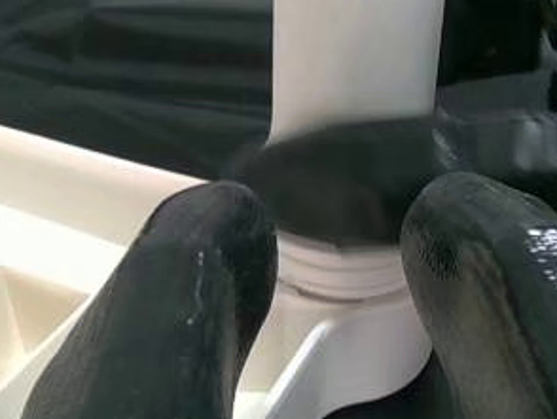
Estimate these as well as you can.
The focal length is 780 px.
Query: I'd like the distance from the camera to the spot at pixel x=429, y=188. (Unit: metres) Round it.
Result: 0.10 metres
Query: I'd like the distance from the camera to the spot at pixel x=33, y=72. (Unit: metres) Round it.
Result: 0.35 metres
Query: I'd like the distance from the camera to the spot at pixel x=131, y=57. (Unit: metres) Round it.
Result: 0.36 metres
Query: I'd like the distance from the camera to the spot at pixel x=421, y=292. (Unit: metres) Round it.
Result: 0.10 metres
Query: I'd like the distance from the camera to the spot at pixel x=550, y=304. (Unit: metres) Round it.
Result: 0.07 metres
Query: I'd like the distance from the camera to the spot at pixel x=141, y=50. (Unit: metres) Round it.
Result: 0.36 metres
